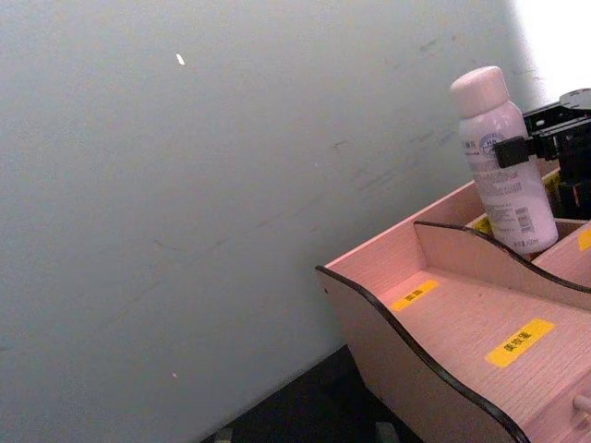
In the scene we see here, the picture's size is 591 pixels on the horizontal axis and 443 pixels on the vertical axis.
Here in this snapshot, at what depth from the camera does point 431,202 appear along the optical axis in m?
0.454

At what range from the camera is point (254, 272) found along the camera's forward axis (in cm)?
39.2

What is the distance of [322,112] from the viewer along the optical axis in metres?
0.385

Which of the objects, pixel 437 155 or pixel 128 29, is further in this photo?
pixel 437 155

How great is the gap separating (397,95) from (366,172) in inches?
3.68

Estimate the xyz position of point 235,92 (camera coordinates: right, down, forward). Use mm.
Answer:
(-59, -120, 352)

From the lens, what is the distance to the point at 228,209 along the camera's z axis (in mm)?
371

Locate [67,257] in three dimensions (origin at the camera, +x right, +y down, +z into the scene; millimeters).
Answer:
(-209, 37, 328)

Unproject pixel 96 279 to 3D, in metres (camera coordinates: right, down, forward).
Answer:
(-0.189, 0.060, 0.340)

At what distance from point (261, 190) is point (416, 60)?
0.230m

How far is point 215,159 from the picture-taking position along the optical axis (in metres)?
0.357

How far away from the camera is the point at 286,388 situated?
1.374ft

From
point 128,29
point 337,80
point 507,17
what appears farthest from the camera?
point 507,17

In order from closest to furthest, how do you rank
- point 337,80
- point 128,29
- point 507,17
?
point 128,29 → point 337,80 → point 507,17

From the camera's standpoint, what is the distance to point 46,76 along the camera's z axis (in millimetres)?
299

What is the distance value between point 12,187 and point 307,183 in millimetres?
267

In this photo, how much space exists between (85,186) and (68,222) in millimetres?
36

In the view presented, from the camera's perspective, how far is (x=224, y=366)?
15.78 inches

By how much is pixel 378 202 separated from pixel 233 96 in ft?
0.659

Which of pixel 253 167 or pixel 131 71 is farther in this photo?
pixel 253 167

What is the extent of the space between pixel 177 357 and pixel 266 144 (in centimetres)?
24.1

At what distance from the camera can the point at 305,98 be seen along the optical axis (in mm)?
376
